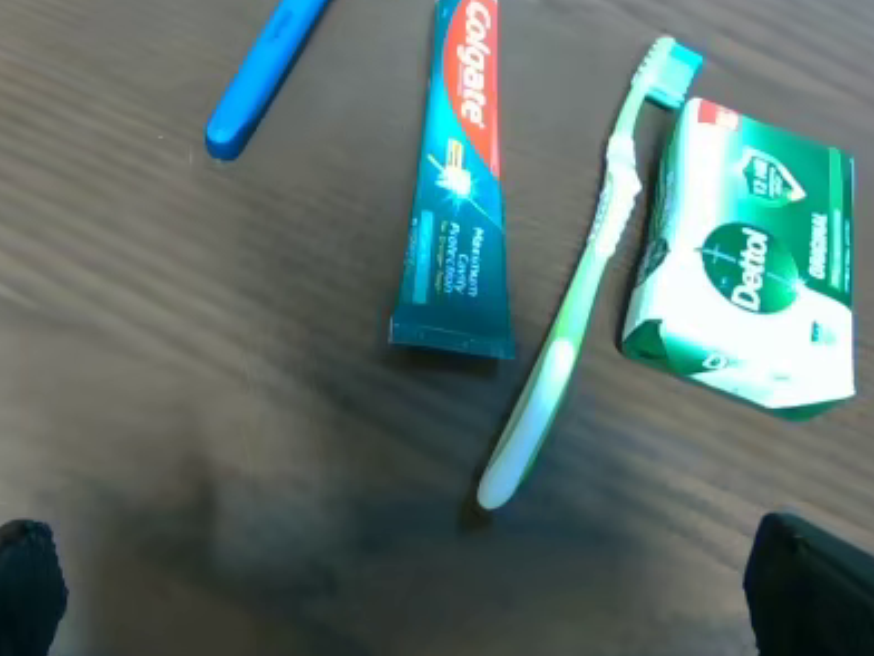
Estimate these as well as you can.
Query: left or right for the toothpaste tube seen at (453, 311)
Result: Right!
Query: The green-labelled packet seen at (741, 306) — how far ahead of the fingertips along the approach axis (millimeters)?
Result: Close to 97 mm.
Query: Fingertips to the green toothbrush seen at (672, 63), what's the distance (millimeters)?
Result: 221 mm, roughly.
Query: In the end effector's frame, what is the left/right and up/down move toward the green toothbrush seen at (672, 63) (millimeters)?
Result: It's 101 mm right and 35 mm up.
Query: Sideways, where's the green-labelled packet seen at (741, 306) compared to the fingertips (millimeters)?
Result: Should be 93 mm right.
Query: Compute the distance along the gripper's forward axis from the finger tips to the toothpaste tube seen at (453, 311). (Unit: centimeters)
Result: I'd say 10.2 cm.
